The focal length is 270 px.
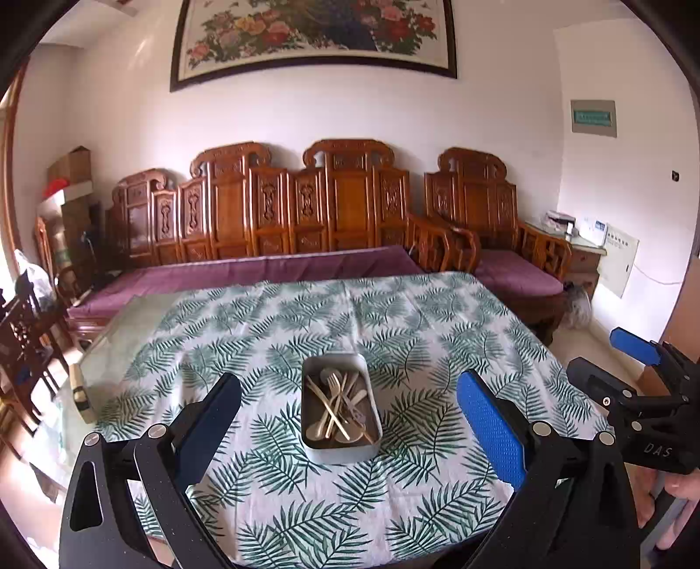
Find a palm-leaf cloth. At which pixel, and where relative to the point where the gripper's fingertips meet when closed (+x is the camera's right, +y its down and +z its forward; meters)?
(416,332), offset (0.170, 0.053, 0.540)

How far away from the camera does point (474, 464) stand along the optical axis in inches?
13.63

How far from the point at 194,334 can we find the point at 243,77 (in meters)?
1.49

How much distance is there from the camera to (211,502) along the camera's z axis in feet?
0.92

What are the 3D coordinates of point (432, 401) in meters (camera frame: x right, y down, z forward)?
(0.159, 0.199, 0.475)

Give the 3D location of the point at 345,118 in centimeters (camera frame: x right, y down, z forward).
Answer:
(-2.6, -103.8, 130.8)

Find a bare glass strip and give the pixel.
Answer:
(117, 337)

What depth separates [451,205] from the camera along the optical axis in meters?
1.52

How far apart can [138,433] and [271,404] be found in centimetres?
29.8

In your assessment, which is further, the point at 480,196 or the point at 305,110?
the point at 480,196

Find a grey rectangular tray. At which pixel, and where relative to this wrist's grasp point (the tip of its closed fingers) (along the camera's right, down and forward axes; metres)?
[365,451], offset (0.023, 0.190, 0.221)

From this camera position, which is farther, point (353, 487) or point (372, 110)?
point (372, 110)

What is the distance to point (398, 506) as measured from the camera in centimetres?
29.8

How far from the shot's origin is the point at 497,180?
4.839ft

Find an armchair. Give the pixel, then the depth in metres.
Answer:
(516, 262), 1.374 metres

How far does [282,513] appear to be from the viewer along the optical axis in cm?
28.6

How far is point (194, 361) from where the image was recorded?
1.837ft

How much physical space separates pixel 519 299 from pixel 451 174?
86.5cm

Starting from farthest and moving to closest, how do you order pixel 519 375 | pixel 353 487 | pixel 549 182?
1. pixel 549 182
2. pixel 519 375
3. pixel 353 487

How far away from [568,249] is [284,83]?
72.85 inches

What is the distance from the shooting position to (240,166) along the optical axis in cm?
133.2
